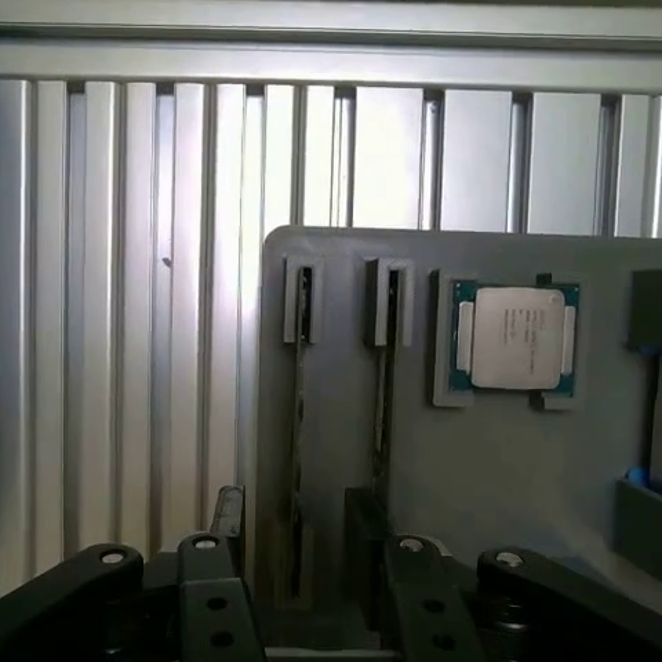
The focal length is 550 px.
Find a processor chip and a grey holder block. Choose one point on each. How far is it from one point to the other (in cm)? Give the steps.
Processor chip: at (519, 320), depth ≈ 22.2 cm
Grey holder block: at (654, 527), depth ≈ 21.6 cm
Difference in the image plane ≈ 9.9 cm
Depth difference = 22.2 - 21.6 = 0.6 cm
Straight-line distance = sqrt(difference in the image plane^2 + depth difference^2) = sqrt(9.9^2 + 0.6^2) = 9.9 cm
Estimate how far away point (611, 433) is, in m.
0.24
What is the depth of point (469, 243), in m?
0.23
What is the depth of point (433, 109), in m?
0.24
